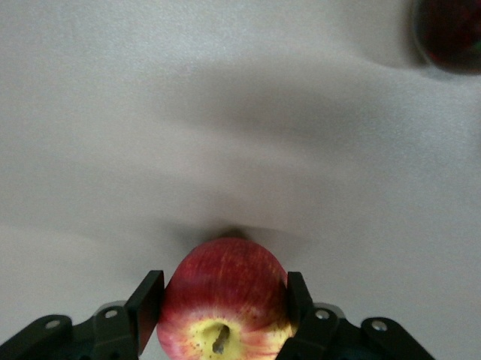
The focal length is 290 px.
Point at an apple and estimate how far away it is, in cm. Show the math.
Location: (224, 304)
Endpoints: (163, 298), (286, 298)
Span in the image = 286 - 163 = 123 px
Real span ~ 6.0 cm
Distance = focal length * real span / span in the image = 290 * 6.0 / 123 = 14.1 cm
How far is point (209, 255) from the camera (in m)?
0.149
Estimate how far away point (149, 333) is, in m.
0.134
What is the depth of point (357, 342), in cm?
10.3
